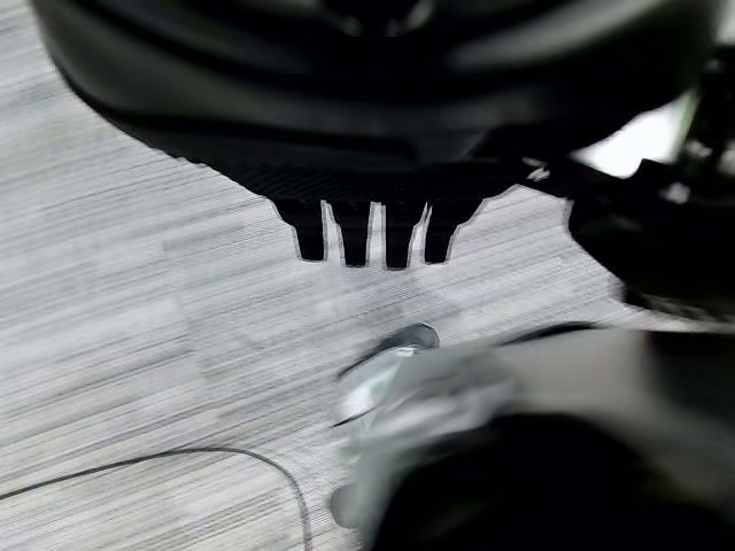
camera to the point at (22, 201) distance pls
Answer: 55.5 cm
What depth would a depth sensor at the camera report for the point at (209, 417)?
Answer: 57.5 cm
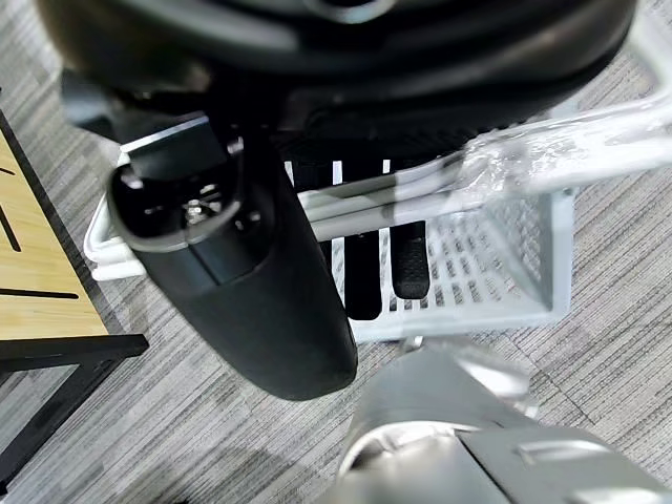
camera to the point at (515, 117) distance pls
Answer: 6.3 cm
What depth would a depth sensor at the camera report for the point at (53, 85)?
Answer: 102.1 cm
